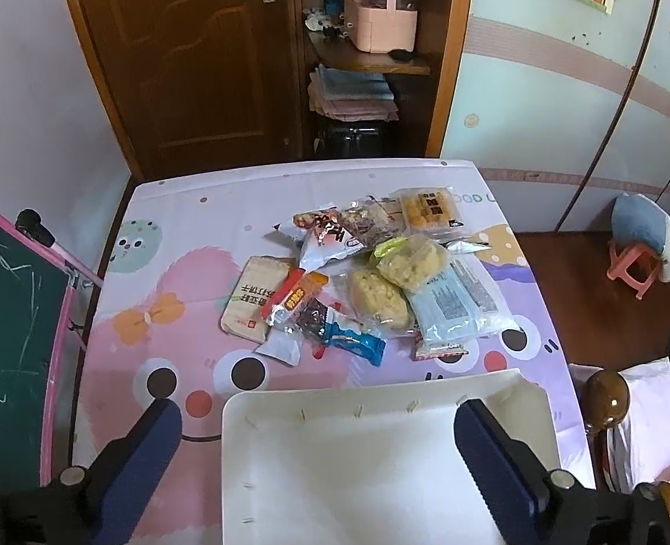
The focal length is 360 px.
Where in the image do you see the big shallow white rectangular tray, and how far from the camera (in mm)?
(362, 544), 283 mm

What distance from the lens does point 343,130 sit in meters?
1.205

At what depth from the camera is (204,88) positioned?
1.303 metres

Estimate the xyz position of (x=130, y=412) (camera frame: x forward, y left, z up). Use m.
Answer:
(0.358, 0.248, -0.166)

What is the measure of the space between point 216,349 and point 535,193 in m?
1.349

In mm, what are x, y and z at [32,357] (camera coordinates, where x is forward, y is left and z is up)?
(470, 560, -144)

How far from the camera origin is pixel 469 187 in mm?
602

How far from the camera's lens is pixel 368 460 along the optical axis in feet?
1.106

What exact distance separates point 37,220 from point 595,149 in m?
1.766

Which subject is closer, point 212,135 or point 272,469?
point 272,469

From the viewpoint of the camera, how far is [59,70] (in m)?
0.860

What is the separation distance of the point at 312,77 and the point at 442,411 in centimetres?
132.4

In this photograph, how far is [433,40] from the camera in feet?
2.597

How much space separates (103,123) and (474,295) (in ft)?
5.339

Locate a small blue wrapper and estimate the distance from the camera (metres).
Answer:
[353,341], 0.399 metres

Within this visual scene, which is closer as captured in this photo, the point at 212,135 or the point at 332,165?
the point at 332,165

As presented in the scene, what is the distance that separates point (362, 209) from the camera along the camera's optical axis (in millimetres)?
515

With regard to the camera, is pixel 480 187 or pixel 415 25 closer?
pixel 480 187

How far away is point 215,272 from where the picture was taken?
482 mm
